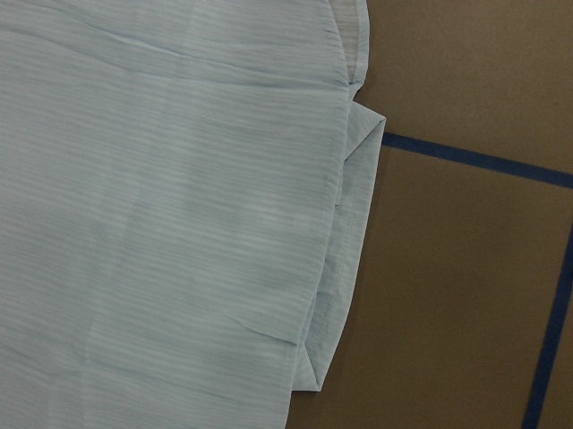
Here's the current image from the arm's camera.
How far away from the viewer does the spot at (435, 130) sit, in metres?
Maybe 0.298 metres.
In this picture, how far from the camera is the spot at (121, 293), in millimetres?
The spot at (121, 293) sits about 314 millimetres away.
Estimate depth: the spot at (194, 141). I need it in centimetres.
About 31.8 centimetres.
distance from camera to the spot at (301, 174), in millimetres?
308 millimetres from the camera.
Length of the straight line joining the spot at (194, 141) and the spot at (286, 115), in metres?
roughly 0.073 metres
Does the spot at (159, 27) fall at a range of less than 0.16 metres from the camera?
No.
